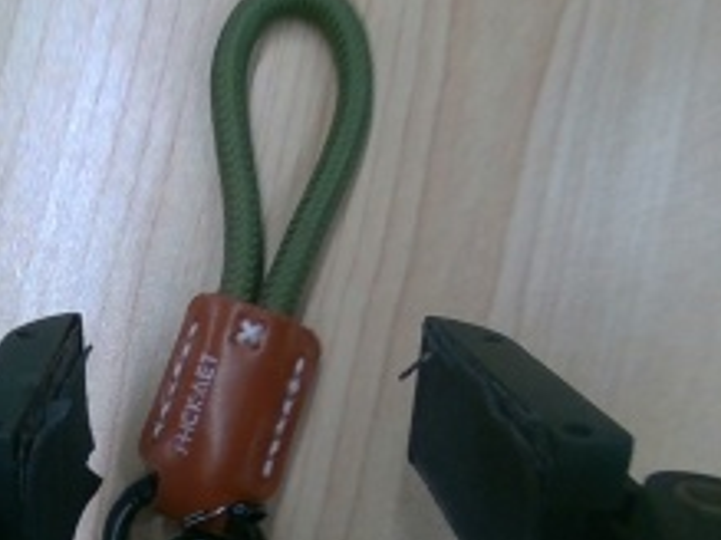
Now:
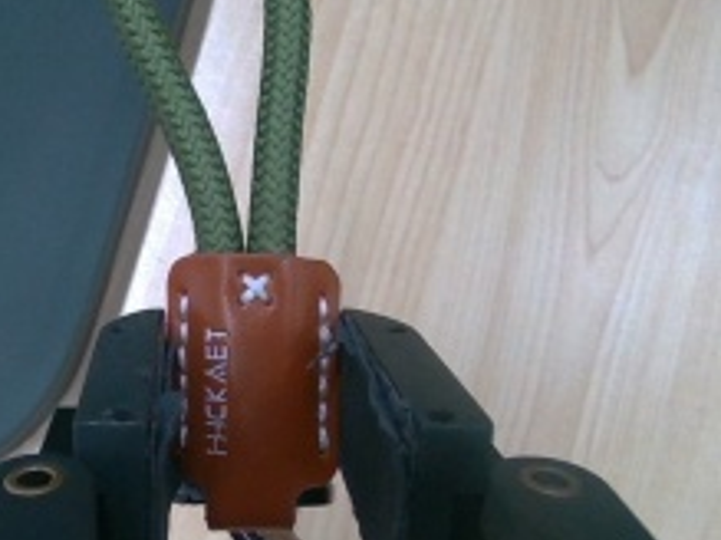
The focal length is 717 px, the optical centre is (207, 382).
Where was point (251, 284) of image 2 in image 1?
moved
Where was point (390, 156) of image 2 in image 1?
out of view
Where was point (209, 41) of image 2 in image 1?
out of view
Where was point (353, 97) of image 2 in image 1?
out of view
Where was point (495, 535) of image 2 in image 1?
on the gripper
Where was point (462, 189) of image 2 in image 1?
out of view
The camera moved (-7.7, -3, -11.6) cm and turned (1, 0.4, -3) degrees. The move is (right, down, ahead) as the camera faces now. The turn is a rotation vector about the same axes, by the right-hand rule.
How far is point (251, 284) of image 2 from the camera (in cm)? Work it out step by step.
Same point in image 1: it moved, so can't triangulate
Estimated depth ≈ 9.4 cm
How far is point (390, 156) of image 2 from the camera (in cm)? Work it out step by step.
Same point in image 1: out of view, so can't triangulate
Estimated depth ≈ 26.1 cm
